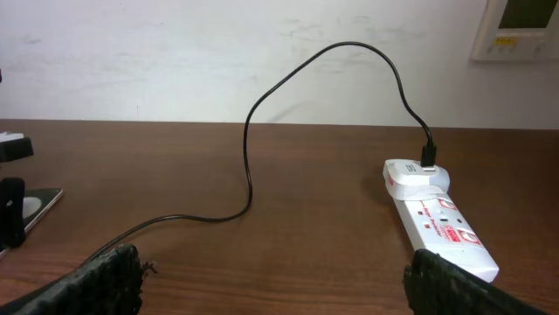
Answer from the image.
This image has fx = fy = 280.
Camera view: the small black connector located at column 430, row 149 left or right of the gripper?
right
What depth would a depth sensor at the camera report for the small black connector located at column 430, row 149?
about 34.3 centimeters
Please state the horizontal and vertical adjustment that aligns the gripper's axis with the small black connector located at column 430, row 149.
right: 18.5 centimeters / down: 6.3 centimeters
